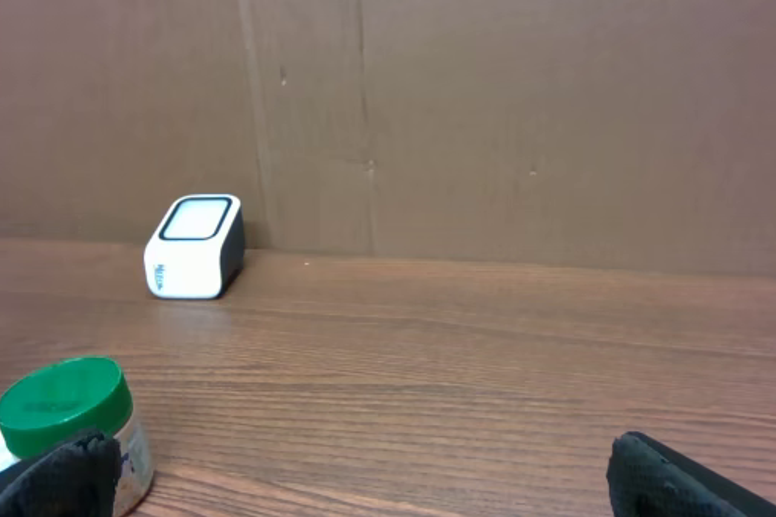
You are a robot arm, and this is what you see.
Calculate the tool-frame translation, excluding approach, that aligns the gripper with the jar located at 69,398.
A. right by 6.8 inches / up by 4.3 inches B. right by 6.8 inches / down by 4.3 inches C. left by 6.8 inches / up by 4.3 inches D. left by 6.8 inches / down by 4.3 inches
D.
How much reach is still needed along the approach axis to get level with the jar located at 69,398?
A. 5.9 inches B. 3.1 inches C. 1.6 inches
A.
